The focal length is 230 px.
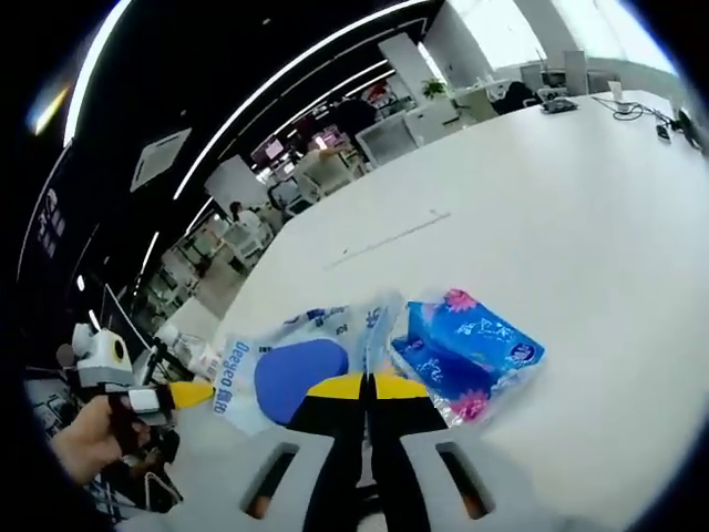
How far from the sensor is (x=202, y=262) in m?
4.584

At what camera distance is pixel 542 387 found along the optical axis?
0.430 feet

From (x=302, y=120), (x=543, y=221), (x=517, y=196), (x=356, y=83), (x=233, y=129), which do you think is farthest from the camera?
(x=356, y=83)

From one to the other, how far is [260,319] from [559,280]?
0.558 m

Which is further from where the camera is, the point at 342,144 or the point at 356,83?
the point at 356,83

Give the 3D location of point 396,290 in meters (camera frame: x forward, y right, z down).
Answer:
(0.324, 0.043, 0.029)

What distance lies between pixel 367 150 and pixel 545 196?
166.9 centimetres

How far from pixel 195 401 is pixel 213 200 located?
6.089m

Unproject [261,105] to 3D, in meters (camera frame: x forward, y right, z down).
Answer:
(3.829, -2.280, -3.624)

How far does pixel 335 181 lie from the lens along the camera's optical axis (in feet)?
7.977

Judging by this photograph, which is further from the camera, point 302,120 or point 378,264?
point 302,120

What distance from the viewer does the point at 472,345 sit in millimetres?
182

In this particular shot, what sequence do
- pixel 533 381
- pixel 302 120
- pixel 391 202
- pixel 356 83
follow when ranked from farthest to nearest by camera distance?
pixel 356 83 → pixel 302 120 → pixel 391 202 → pixel 533 381

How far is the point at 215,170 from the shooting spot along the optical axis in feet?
14.949

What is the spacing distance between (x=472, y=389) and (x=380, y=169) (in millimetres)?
898

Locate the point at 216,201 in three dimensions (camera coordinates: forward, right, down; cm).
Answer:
(473.1, -366.9, -170.3)

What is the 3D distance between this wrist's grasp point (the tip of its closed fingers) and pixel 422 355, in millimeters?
100

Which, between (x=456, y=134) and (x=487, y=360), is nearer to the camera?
(x=487, y=360)

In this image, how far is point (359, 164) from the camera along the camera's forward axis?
8.005ft

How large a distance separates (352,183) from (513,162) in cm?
69.6

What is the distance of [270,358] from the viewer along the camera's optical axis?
0.629 feet

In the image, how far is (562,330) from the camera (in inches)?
5.91

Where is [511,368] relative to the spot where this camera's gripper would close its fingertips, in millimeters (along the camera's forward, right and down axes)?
(16, 102, 21)

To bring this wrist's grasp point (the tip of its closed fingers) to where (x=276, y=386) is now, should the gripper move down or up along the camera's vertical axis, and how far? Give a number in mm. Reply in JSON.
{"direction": "down", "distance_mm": 43}

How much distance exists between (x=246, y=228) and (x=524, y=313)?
3207 millimetres

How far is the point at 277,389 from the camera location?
0.167 metres

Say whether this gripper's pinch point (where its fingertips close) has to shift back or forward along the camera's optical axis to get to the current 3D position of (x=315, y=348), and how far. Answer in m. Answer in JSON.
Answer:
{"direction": "forward", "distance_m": 0.042}
